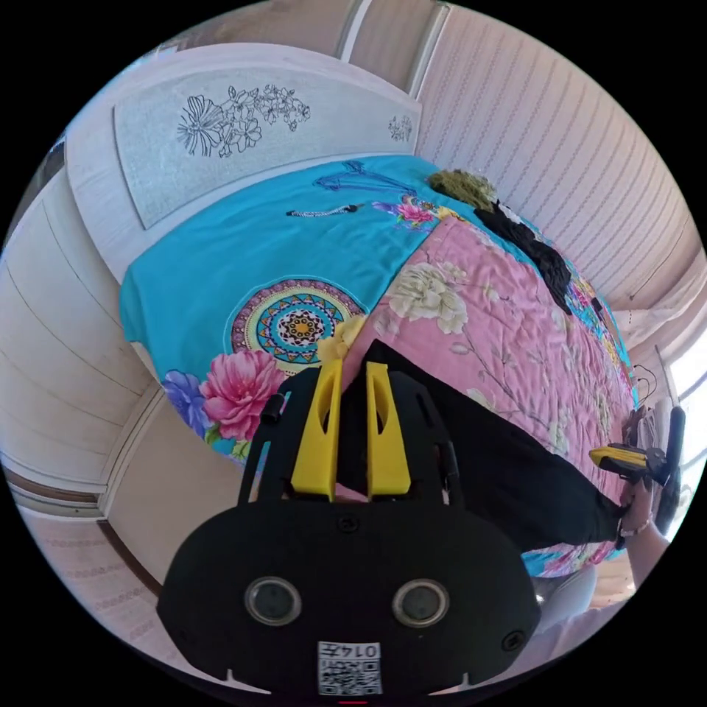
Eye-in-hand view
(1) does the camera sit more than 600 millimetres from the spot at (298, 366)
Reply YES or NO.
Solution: NO.
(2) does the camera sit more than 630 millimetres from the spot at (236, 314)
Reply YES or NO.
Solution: NO.
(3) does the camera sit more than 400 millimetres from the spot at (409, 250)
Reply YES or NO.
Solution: YES.
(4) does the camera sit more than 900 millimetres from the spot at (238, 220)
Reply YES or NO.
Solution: NO.
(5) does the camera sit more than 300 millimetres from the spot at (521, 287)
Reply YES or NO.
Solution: YES.
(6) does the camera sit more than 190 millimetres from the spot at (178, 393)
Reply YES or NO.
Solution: YES.
